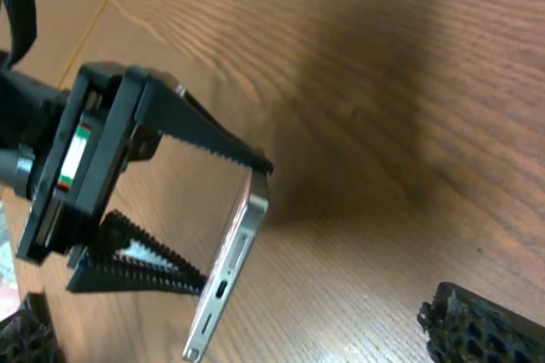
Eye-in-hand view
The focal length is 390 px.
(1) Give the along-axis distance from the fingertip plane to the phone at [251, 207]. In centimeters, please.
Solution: 5.1 centimeters.
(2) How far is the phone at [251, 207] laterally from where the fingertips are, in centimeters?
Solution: Right 1.0 centimeters.
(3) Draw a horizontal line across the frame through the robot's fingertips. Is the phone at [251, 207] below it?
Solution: No.
